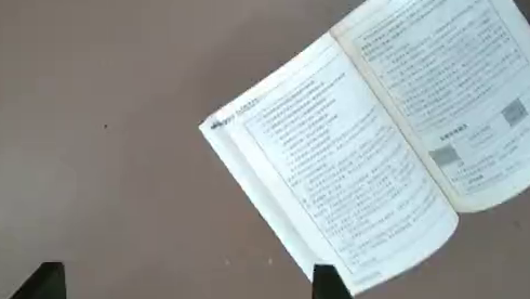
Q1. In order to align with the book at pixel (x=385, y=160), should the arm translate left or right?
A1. Right

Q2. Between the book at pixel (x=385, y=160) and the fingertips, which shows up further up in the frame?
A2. The book at pixel (x=385, y=160)

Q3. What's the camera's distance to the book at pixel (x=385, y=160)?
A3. 40.6 cm

